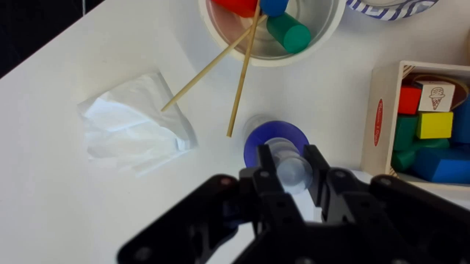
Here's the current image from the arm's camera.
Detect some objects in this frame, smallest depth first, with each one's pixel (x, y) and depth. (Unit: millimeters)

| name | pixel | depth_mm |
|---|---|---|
| green cylinder block | [295, 37] | 286 |
| white ice cream block | [436, 96] | 307 |
| red block | [410, 96] | 312 |
| blue block | [433, 165] | 313 |
| white bowl | [322, 17] | 317 |
| yellow block | [431, 125] | 318 |
| wooden box | [386, 82] | 323 |
| green cylinder block | [401, 161] | 340 |
| white napkin | [126, 128] | 351 |

